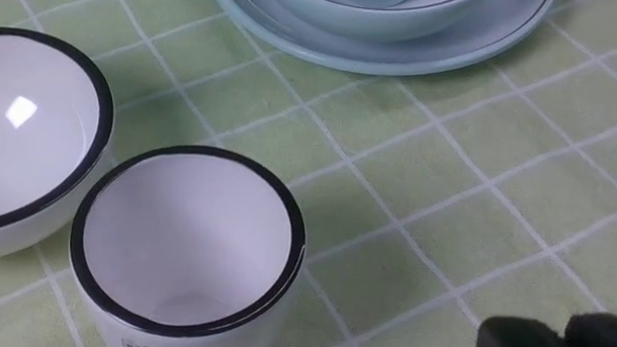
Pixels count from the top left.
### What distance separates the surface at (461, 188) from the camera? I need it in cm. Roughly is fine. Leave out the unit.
41

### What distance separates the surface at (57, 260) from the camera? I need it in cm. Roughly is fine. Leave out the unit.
37

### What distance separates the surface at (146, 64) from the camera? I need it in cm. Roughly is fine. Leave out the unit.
44

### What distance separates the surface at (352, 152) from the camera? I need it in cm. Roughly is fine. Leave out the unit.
42

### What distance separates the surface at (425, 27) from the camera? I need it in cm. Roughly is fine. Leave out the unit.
42

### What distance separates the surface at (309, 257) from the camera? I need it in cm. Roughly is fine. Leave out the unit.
38

